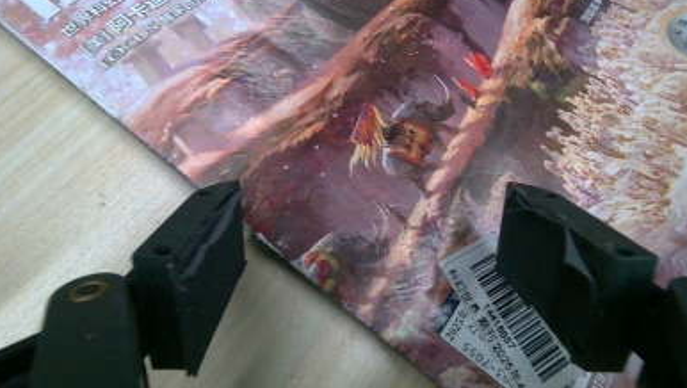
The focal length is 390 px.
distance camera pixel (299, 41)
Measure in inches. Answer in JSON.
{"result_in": 5.0}
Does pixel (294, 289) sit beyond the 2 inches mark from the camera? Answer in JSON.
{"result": true}
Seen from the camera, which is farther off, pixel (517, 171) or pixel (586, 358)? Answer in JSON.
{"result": "pixel (517, 171)"}
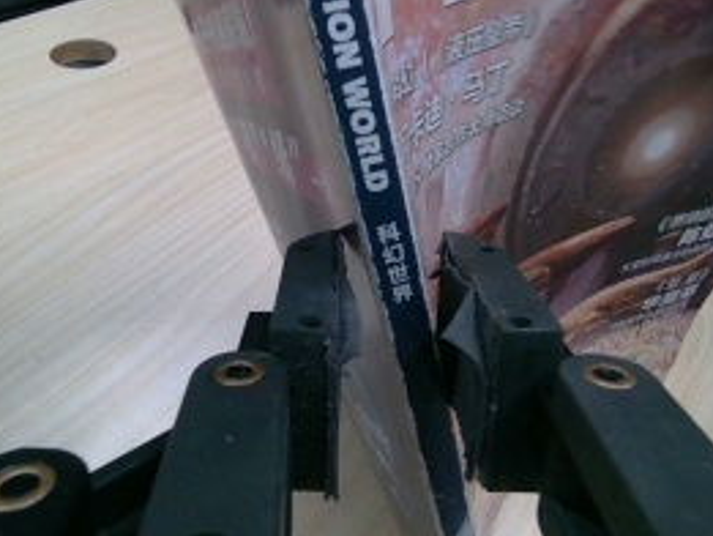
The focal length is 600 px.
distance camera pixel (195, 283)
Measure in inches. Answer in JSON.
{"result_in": 12.3}
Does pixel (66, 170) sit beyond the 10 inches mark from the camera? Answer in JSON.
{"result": true}
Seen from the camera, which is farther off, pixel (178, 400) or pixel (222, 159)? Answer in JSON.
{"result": "pixel (222, 159)"}
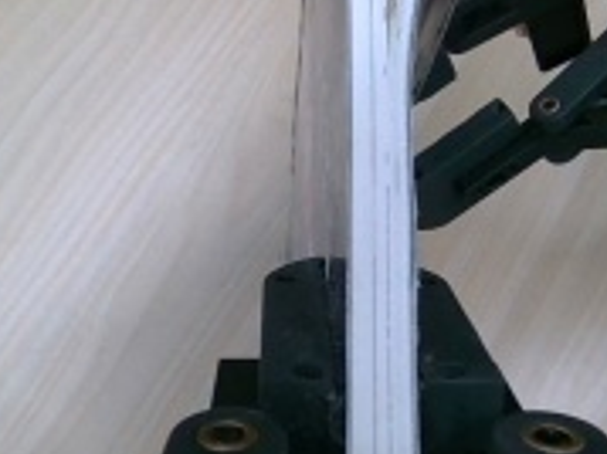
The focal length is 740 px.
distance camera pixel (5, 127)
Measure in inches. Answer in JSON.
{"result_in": 14.8}
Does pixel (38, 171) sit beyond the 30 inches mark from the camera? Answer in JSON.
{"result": false}
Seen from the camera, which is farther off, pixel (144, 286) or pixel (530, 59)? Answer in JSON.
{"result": "pixel (530, 59)"}
